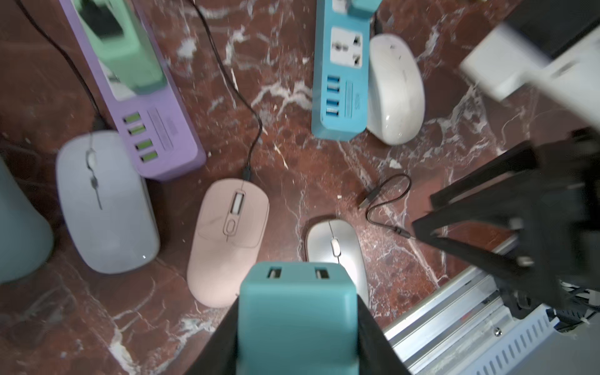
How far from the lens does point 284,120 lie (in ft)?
0.737

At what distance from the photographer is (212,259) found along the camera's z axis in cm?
16.9

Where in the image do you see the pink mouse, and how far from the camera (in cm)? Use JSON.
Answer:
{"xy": [226, 241], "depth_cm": 17.2}

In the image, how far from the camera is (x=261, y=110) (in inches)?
8.66

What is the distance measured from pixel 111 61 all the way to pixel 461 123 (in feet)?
1.169

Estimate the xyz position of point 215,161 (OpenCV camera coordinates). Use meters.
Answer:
(-0.082, -0.023, 0.208)

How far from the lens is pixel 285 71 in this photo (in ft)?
0.747

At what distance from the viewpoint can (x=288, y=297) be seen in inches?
2.71

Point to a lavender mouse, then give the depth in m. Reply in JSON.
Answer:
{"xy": [103, 204], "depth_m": 0.164}

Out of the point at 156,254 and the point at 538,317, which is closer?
the point at 156,254

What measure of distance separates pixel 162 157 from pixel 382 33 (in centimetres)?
27.5

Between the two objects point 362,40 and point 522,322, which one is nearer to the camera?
point 362,40

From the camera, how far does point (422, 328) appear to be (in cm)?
24.5

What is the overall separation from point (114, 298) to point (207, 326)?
0.084 metres

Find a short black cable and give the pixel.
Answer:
(386, 202)

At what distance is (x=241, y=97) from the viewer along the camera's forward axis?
0.216 m

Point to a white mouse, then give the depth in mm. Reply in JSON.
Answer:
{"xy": [396, 90], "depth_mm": 214}

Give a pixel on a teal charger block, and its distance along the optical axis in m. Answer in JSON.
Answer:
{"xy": [297, 291], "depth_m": 0.070}

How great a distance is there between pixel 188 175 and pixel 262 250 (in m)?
0.098

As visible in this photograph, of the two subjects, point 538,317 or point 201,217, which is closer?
point 201,217

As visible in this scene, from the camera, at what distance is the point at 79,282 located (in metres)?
0.180

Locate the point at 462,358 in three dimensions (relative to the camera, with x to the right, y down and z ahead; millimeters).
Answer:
(196, 193, 251)

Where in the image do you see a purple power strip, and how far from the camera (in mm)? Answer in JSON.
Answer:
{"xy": [145, 97], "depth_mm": 169}
